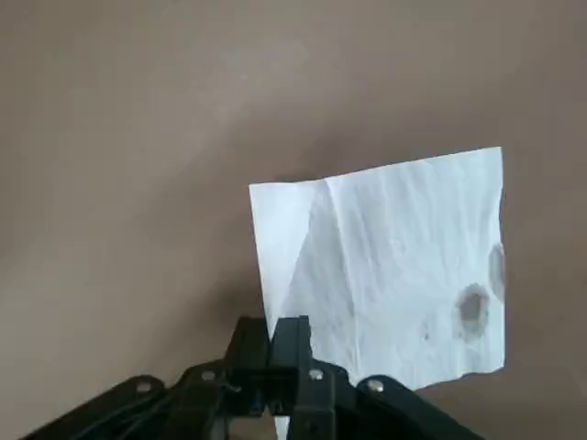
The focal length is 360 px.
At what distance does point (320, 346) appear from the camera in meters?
0.192

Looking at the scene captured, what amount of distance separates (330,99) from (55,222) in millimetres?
157

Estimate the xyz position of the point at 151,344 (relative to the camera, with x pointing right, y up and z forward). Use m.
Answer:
(-0.084, -0.070, 0.205)

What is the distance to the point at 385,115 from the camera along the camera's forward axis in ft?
0.577

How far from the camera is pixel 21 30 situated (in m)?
0.164

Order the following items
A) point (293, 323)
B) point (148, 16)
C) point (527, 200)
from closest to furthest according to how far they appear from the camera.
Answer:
point (293, 323) < point (148, 16) < point (527, 200)

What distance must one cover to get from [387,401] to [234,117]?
140mm

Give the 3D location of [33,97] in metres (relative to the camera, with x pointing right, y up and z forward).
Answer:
(-0.128, 0.062, 0.171)

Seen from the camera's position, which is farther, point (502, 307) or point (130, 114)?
point (502, 307)

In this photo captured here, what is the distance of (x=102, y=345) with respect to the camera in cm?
20.4

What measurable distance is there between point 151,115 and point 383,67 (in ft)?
0.380

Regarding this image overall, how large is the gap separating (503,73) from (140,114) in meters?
0.180

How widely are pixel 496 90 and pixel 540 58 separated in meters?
0.025

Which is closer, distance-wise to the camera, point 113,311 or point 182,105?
point 182,105

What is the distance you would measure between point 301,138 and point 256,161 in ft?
0.084

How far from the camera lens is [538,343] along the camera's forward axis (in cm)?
20.8

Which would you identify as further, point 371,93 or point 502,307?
point 502,307

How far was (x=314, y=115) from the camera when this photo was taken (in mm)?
176

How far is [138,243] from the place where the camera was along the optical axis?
19.0cm

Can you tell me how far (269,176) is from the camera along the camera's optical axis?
182 mm

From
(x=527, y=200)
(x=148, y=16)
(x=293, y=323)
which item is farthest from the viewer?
(x=527, y=200)

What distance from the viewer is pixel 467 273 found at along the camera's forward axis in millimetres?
201

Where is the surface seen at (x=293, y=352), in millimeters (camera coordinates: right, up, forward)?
(-1, -43, 117)
